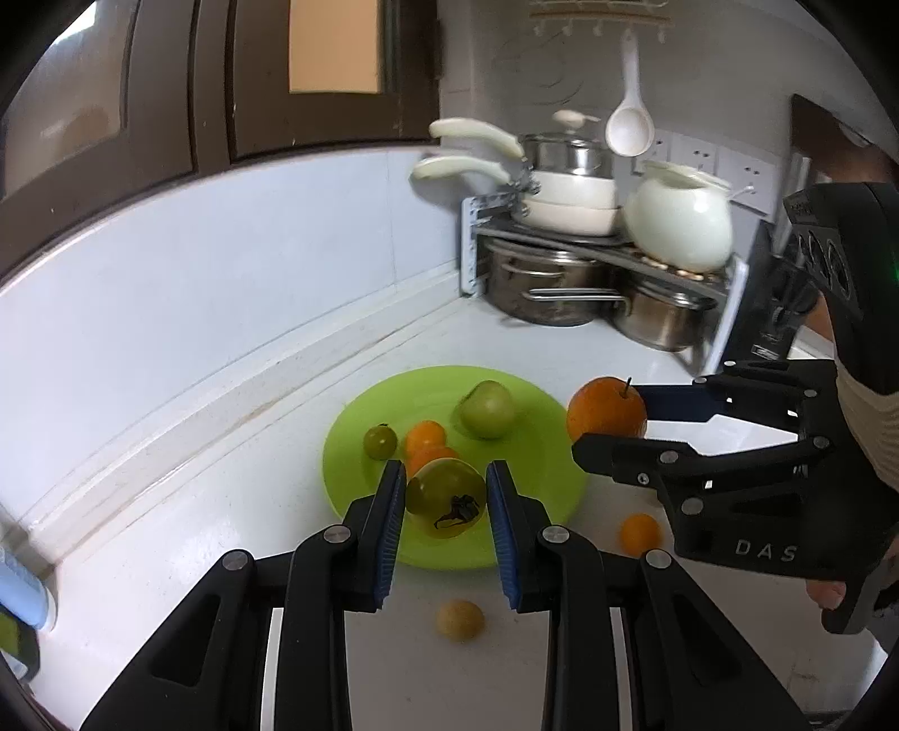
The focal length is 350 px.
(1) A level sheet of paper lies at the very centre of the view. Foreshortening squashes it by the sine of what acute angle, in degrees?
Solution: 34
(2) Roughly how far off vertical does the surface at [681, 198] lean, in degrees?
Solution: 11
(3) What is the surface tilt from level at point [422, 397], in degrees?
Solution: 17
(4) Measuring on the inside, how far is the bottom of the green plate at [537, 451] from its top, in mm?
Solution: 15
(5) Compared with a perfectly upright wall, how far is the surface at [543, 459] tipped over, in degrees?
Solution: 70
